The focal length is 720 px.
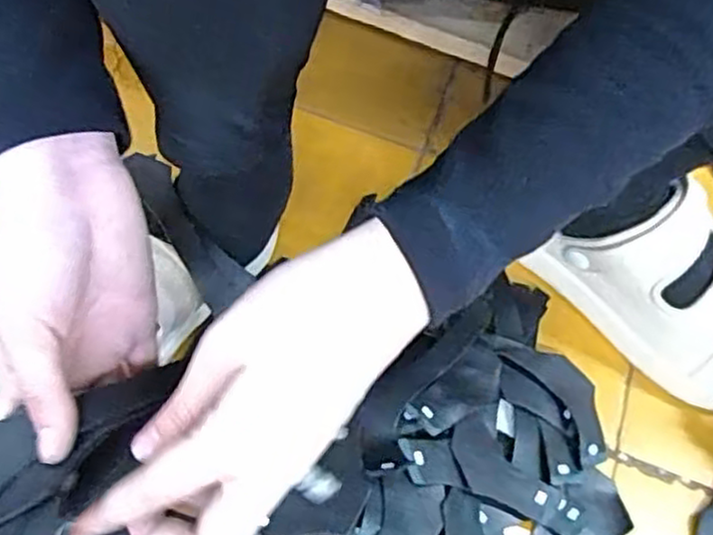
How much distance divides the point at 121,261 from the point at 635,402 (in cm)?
41.3

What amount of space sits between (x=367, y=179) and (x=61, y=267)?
37.4 centimetres

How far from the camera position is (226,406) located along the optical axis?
0.25 metres

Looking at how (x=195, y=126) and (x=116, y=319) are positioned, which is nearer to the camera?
(x=116, y=319)

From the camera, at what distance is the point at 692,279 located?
545mm

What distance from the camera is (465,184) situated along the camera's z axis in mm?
270

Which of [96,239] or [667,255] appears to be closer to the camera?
[96,239]

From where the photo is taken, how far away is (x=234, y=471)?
25.3 cm

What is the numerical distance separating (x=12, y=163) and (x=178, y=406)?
0.402ft

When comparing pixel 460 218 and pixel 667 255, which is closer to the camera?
pixel 460 218

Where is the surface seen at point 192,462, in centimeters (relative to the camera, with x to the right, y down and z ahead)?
(-5.9, 7.0, 24.9)

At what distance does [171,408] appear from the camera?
264 millimetres

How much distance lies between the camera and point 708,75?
11.55 inches

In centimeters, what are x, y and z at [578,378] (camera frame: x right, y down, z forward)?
(15.6, 8.2, 55.3)

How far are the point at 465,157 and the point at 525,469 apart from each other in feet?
0.98

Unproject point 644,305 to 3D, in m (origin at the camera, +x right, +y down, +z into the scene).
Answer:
(0.192, 0.027, 0.534)

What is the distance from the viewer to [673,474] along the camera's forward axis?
539 mm

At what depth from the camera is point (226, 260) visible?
438 millimetres

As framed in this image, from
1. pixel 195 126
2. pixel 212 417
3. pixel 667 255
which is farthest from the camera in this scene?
pixel 667 255

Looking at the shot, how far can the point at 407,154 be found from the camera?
2.079 ft

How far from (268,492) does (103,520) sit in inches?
2.42

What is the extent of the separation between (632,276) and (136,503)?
1.293 feet

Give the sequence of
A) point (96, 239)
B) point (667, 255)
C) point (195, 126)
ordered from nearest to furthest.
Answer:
1. point (96, 239)
2. point (195, 126)
3. point (667, 255)
